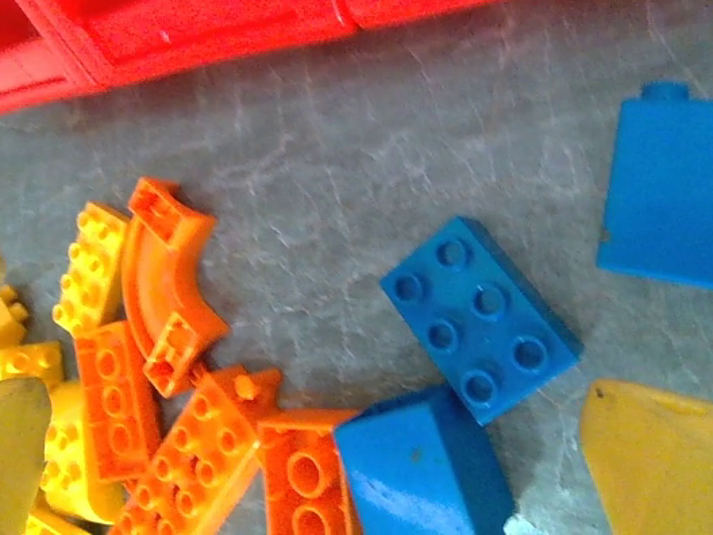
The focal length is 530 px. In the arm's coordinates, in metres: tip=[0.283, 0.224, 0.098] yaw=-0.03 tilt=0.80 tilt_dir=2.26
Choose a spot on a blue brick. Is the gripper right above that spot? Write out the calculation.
Blue brick: pixel (424, 469)
Where the gripper would land: (445, 356)
Offset right in the picture ≈ -0.002 m
Offset up in the picture ≈ -0.027 m
Picture right, in the arm's axes = (cos(yaw), sin(yaw)) = (cos(-0.03), sin(-0.03)) = (1.000, -0.030)
Picture up, in the arm's axes = (-sin(yaw), cos(yaw)) = (0.030, 1.000)
Move = offset right · picture right + offset up · picture up = -0.002 · (1.000, -0.030) + (-0.027) · (0.030, 1.000) = (-0.003, -0.027) m
Goal = tip + move = (0.283, 0.224) + (-0.003, -0.027) = (0.280, 0.197) m
Length of the move = √((-0.003)² + (-0.027)²) = 0.027 m
Lined up (within 0.02 m)? 0.027 ≥ 0.02, so no
